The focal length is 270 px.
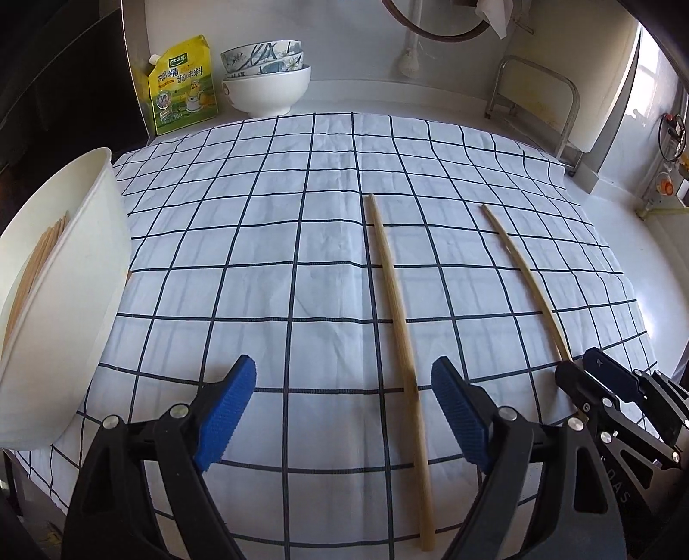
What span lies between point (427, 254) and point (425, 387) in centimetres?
9.0

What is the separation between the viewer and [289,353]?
0.129m

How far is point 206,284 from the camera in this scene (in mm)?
152

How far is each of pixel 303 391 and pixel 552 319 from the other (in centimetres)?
17.1

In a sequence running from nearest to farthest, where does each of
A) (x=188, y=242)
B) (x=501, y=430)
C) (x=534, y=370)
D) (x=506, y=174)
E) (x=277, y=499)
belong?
(x=501, y=430)
(x=277, y=499)
(x=534, y=370)
(x=188, y=242)
(x=506, y=174)

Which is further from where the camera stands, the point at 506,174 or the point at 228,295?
the point at 506,174

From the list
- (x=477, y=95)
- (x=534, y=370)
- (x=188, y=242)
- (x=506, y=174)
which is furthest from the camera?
(x=477, y=95)

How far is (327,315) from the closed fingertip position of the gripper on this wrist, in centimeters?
2.5

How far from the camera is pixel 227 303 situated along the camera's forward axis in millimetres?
144

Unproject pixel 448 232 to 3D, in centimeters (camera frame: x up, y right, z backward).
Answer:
(4.2, 7.9, -18.5)

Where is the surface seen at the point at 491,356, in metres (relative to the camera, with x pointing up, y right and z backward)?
(-0.039, 0.084, -0.131)

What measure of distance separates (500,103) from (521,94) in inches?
3.81

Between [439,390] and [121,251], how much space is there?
210 millimetres

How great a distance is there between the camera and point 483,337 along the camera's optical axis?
5.41 inches

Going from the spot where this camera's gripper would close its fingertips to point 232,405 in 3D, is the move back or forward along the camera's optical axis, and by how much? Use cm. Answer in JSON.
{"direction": "back", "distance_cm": 4.6}

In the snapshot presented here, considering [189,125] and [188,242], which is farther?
[189,125]

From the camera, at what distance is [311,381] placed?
12.1 centimetres

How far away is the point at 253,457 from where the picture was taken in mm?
98

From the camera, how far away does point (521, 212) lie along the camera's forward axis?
21.1 centimetres

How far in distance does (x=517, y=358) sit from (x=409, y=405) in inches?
2.97

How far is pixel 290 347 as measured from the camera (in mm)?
131

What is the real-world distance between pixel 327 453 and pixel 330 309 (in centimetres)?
7.5

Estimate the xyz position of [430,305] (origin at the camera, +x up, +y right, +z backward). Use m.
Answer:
(-0.010, 0.051, -0.149)

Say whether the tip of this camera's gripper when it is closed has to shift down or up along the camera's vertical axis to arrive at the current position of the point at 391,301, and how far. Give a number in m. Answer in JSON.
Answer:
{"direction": "up", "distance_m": 0.028}

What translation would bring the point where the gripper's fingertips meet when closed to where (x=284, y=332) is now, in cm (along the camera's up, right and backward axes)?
(1.2, -3.1, -0.4)

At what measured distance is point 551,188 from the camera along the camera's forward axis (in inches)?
10.08

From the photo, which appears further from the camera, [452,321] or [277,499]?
[452,321]
